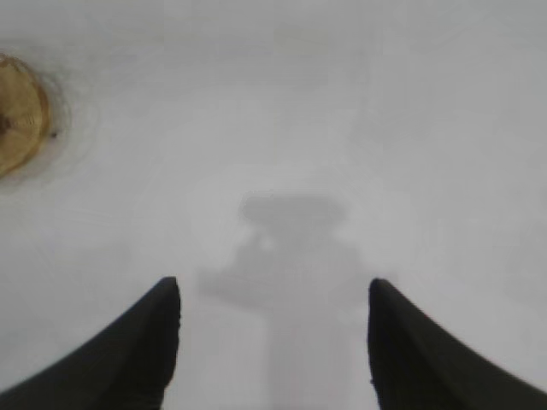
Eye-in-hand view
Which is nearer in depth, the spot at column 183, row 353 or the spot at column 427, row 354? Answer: spot at column 427, row 354
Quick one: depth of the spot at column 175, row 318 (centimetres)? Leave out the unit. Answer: 11.6
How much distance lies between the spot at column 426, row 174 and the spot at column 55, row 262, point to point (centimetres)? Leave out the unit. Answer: 34.2
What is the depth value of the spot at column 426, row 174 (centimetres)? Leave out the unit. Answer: 39.8
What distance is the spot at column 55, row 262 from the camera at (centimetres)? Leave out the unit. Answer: 39.4
